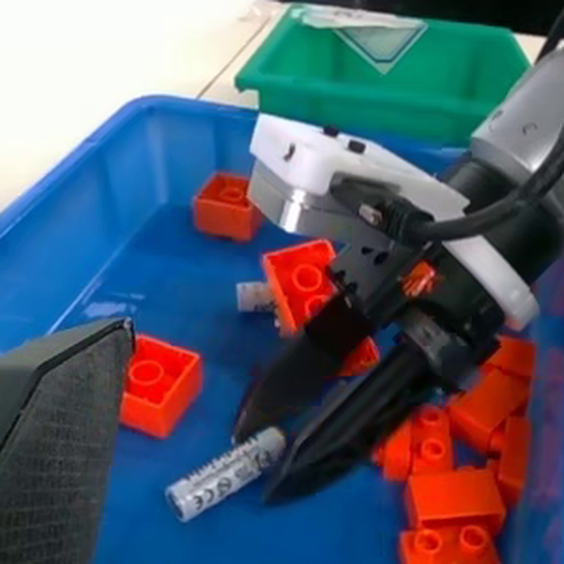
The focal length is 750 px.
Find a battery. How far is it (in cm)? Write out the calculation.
Position in the image: (215, 482)
Endpoints: (173, 506), (285, 437)
Apparent size = √((285 − 173)² + (506 − 437)²) = 132 px
Physical size ≈ 4.4 cm
Depth = focal length × physical size ÷ apparent size = 750 × 4.4 ÷ 132 = 25.0 cm
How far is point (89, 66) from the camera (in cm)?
56.4
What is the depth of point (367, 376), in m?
0.246
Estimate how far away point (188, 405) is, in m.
0.289
